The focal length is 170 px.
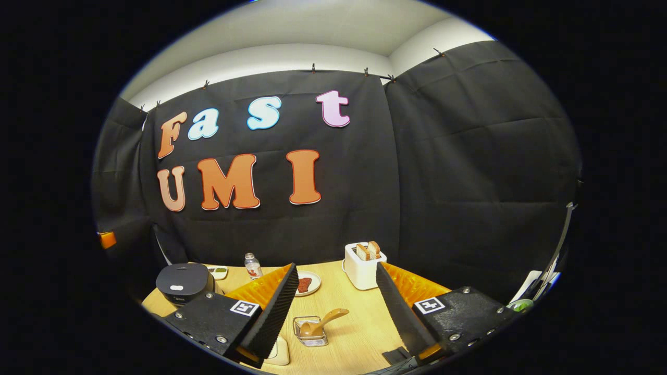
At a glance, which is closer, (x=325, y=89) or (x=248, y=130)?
(x=248, y=130)

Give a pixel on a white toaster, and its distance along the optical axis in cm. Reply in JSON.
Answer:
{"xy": [363, 266], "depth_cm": 53.2}

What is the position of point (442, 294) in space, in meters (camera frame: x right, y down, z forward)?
(0.063, 0.069, 0.064)

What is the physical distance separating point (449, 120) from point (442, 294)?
2.830 feet

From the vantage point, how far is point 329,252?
0.902 meters

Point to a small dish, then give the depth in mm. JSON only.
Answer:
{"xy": [219, 271], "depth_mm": 650}

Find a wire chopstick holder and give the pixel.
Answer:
(311, 332)

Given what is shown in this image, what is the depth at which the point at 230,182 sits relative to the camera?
752mm

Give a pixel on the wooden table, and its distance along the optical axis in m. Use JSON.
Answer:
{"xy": [355, 312], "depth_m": 0.419}

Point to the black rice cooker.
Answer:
(183, 283)

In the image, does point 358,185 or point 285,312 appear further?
point 358,185

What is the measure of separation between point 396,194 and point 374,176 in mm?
198

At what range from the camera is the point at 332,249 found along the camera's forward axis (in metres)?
0.905

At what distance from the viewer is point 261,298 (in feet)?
0.261

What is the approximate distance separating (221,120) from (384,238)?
1296 mm

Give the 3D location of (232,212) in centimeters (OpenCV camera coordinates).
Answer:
(-56.2, 13.3, 76.6)

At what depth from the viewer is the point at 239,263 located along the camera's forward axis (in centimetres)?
78.1

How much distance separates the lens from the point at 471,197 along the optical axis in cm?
54.8

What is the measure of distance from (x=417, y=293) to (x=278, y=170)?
843 mm

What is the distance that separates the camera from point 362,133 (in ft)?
2.988

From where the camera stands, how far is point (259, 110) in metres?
0.764

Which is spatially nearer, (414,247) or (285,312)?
(285,312)
